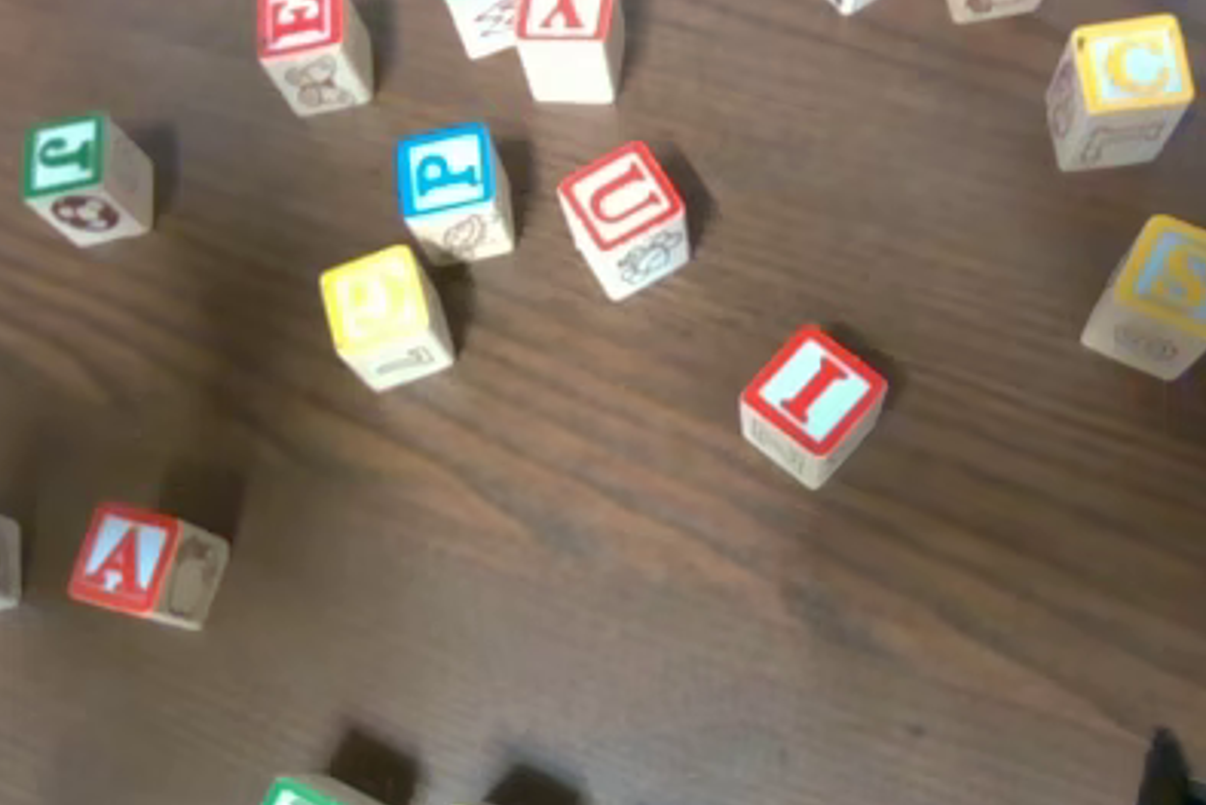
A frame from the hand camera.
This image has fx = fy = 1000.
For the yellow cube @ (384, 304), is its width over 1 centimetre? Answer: yes
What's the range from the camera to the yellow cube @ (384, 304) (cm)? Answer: 30.4 centimetres, roughly.
